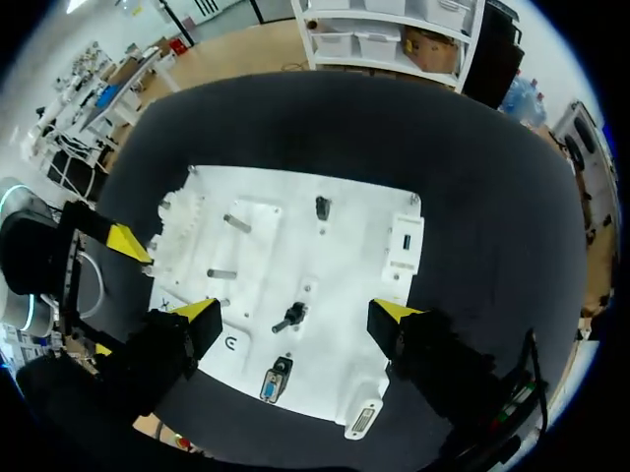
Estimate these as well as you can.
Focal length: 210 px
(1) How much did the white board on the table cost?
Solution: I can't tell the price of the white board from a photo.
(2) What depth would a depth sensor at the camera report for the white socket block at (x=405, y=243)? Use centimeters.
Solution: It's about 15.3 centimeters away.
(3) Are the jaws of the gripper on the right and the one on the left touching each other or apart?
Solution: Apart
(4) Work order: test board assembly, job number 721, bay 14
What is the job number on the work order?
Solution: 721
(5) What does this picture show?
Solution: A wide-angle view of black grippers with yellow tips over a white board holding pegs and connectors on a dark table, with a cluttered workroom behind.
(6) I need to know if the black plug at (x=289, y=316) is closer than 10 centimeters to the camera. Reply YES or NO.
Solution: NO
